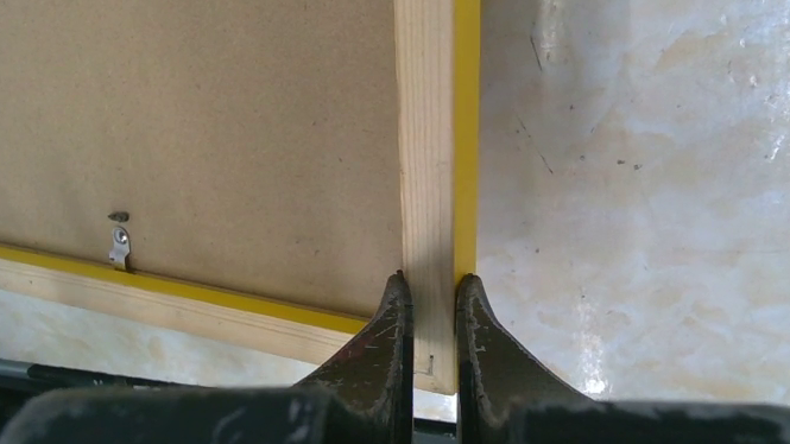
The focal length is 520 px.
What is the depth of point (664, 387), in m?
0.213
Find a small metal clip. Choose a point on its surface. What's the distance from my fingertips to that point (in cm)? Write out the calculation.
Where the fingertips would meet: pixel (441, 283), depth ≈ 14.9 cm
Small metal clip: pixel (120, 238), depth ≈ 19.4 cm
Forward = object depth - fingertip depth = 19.4 - 14.9 = 4.5 cm
Right of the fingertips ≈ -12.4 cm
Down from the fingertips ≈ -1.1 cm
Total distance = √(forward² + right² + down²) = √(4.5² + (-12.4)² + (-1.1)²) = 13.2 cm
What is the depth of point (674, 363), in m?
0.206
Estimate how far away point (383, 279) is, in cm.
16.1
